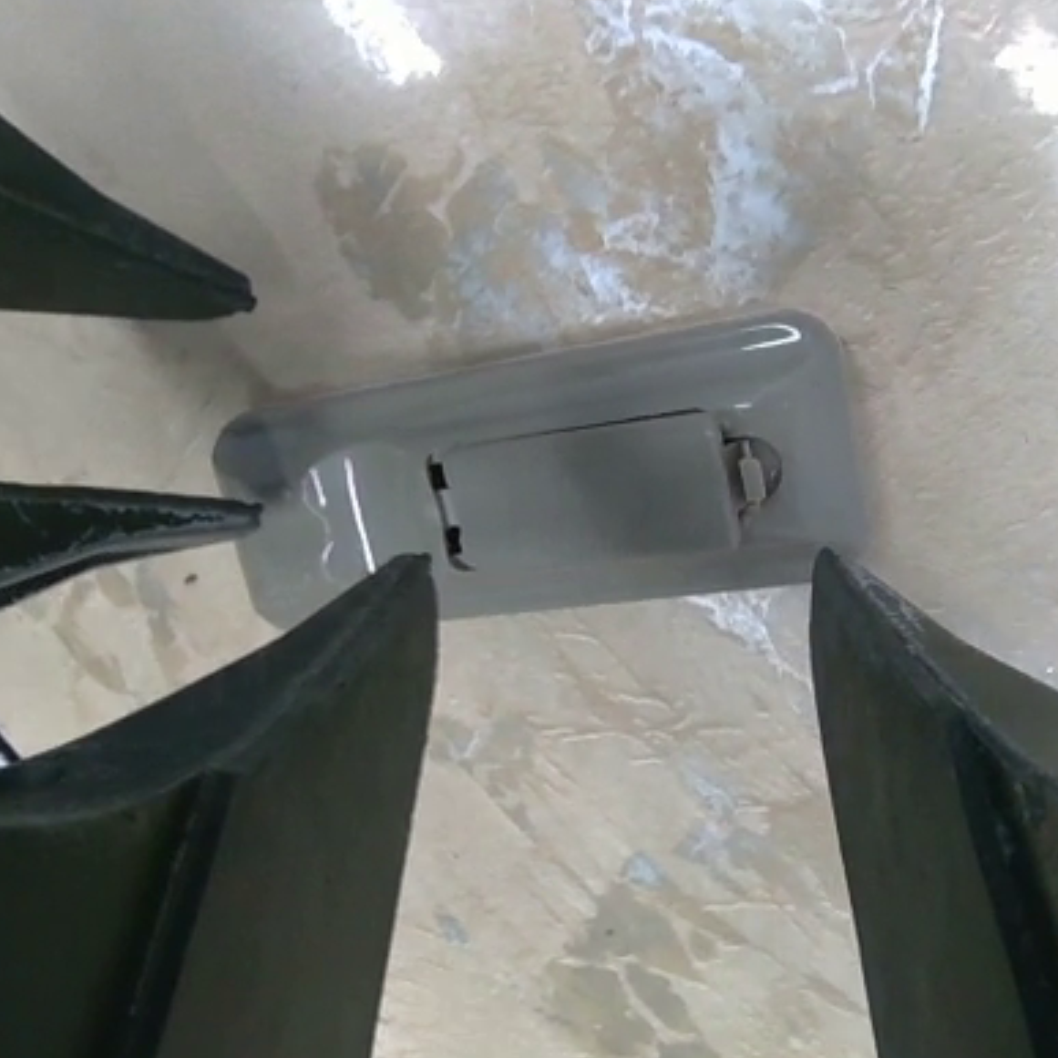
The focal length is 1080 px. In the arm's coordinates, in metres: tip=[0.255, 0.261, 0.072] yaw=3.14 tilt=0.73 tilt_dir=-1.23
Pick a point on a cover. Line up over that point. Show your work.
Cover: pixel (580, 493)
Going straight down, the gripper lands at: (691, 502)
Error right in the picture: about -0.021 m
Error up in the picture: about 0.000 m
Picture right, in the arm's axes = (cos(yaw), sin(yaw)) = (cos(3.14), sin(3.14)) = (-1.000, 0.002)
Picture up, in the arm's axes = (-sin(yaw), cos(yaw)) = (-0.002, -1.000)
Move = error right * picture right + error up * picture up = -0.021 * (-1.000, 0.002) + 0.000 * (-0.002, -1.000) = (0.021, 0.000) m
Goal = tip + move = (0.255, 0.261) + (0.021, 0.000) = (0.276, 0.261) m
Length of the move = sqrt(0.021^2 + 0.000^2) = 0.021 m
Lined up before the move (within 0.02 m)? 0.021 >= 0.02, so no
